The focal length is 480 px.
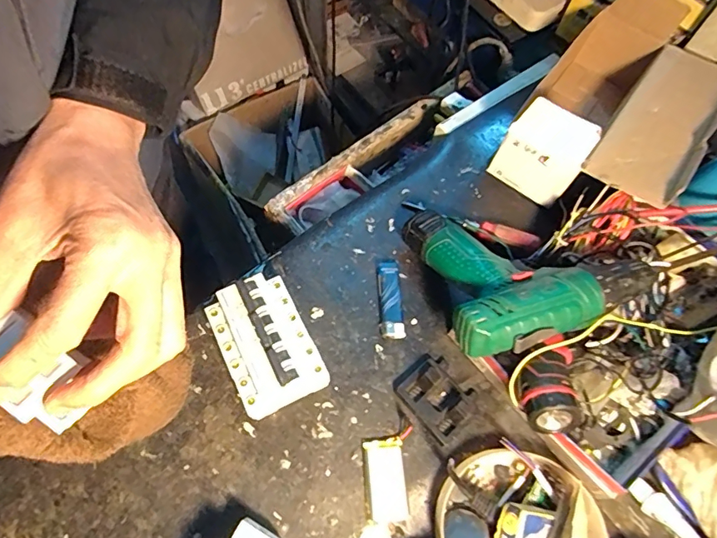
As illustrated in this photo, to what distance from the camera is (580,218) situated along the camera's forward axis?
48.0 cm

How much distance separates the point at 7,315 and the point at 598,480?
450mm

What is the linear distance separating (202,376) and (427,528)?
0.25m

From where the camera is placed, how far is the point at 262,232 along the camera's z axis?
1.09 meters

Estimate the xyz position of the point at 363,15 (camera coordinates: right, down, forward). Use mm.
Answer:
(12, -630, 1191)

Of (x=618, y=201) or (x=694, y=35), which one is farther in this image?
(x=694, y=35)

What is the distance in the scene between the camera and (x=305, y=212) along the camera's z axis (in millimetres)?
639

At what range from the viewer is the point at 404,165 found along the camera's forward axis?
0.69 m

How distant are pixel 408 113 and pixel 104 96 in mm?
509

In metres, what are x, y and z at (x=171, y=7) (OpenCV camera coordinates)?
(-0.108, -0.152, 0.276)

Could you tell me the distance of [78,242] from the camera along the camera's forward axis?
0.22 metres

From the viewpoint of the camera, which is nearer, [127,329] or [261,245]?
[127,329]

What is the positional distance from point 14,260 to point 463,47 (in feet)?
2.23

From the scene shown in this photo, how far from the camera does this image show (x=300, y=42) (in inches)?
47.18

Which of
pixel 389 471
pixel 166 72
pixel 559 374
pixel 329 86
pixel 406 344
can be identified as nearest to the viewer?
pixel 166 72

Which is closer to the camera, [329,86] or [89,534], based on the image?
[89,534]

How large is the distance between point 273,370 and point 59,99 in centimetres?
24.5

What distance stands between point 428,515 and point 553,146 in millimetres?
374

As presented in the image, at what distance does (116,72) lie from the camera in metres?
0.26

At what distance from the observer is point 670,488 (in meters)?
0.43

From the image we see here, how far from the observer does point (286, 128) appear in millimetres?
1271

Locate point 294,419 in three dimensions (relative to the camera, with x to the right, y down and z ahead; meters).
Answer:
(-0.060, 0.141, 0.450)

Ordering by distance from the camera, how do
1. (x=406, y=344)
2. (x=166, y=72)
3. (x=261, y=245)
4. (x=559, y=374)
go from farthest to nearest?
(x=261, y=245)
(x=406, y=344)
(x=559, y=374)
(x=166, y=72)
